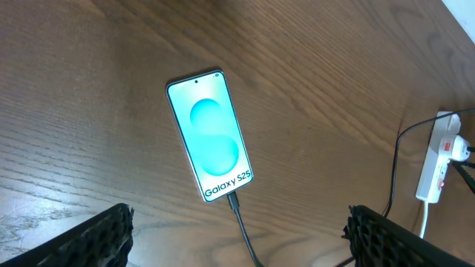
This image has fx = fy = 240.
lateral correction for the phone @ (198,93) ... Left.
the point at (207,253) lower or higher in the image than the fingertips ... Lower.
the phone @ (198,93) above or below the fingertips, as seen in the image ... Above.
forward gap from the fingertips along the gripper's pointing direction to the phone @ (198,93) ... 18.9 cm.
